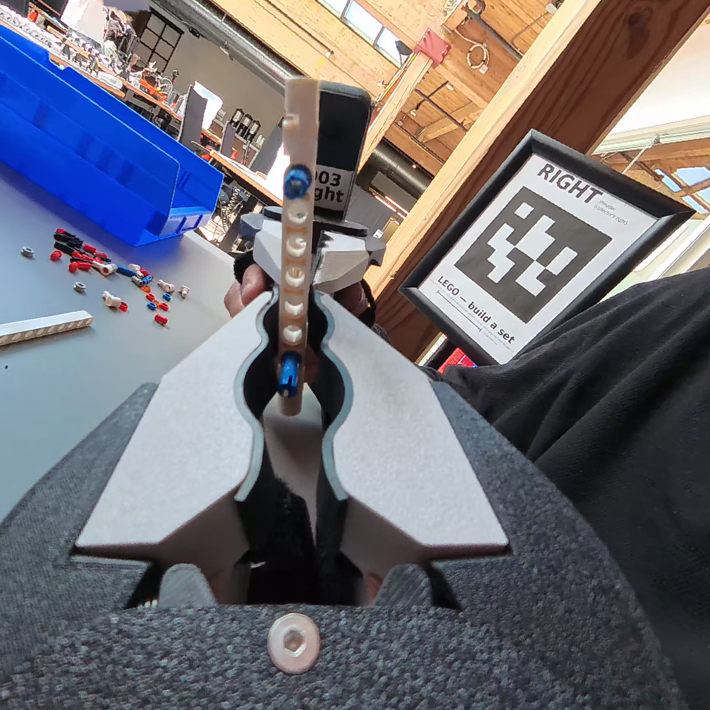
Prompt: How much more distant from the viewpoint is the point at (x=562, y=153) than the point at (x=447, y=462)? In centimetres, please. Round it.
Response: It's 57 centimeters deeper.

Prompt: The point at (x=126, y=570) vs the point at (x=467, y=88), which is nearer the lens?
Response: It's the point at (x=126, y=570).

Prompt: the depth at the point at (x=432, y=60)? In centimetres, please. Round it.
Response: I'd say 486 centimeters.

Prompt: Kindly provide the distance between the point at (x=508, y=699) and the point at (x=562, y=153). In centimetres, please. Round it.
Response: roughly 74 centimeters

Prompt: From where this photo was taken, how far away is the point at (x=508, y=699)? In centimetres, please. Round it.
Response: It's about 5 centimeters away.

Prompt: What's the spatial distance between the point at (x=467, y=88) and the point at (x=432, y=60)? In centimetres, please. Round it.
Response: It's about 52 centimeters.

